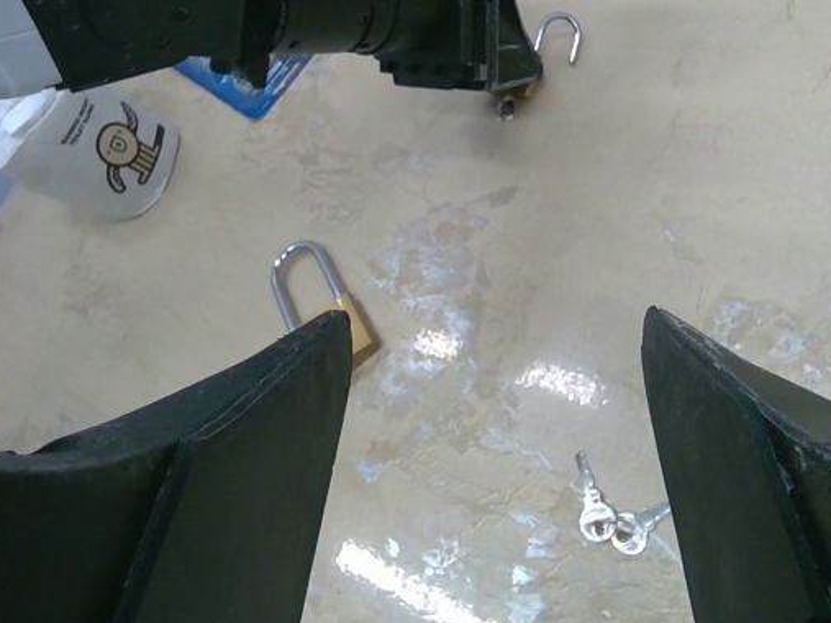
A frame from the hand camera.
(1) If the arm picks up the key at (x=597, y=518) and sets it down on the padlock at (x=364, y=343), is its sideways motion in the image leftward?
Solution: yes
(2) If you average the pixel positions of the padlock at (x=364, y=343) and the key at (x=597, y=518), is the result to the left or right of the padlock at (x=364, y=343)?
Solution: right
